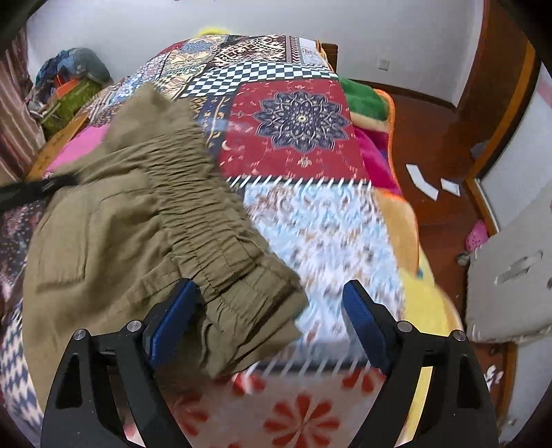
Could you estimate how far the point at (254, 401) is from the camera in cm? A rough figure will do. Write numbers in words. -> Nine centimetres.
the depth at the point at (204, 406) in cm? A rough figure will do. Write numbers in words. -> Nine centimetres.
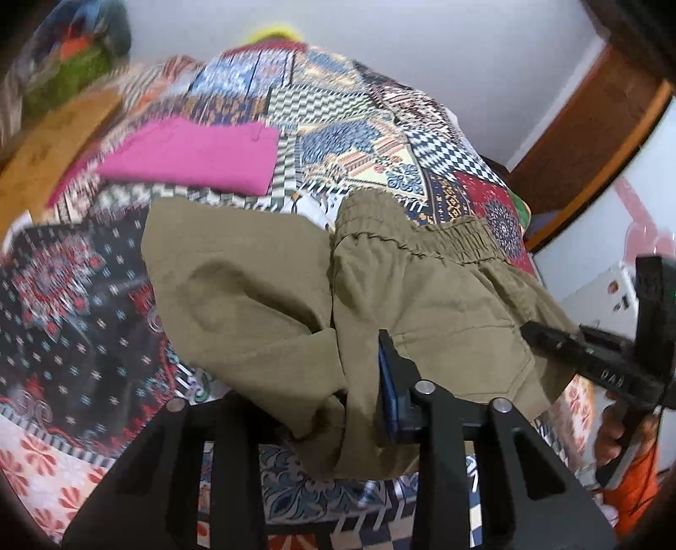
Could you estimate how far the point at (137, 267) is from the camera in cm? A rough figure will do. Write numbers in words. -> Sixteen centimetres.
the depth at the point at (538, 329) in cm? A rough figure will do. Write numbers in words. -> Sixteen centimetres.
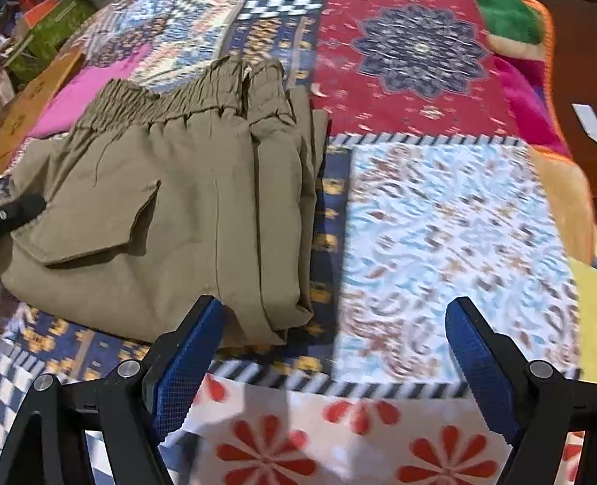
Could you estimate how far the point at (424, 454) is from the camera in cm? A rough figure will do. Write numbers in words. -> Eleven centimetres.
the depth at the point at (370, 368) in cm? A rough figure will do. Write numbers in words. -> Fourteen centimetres.
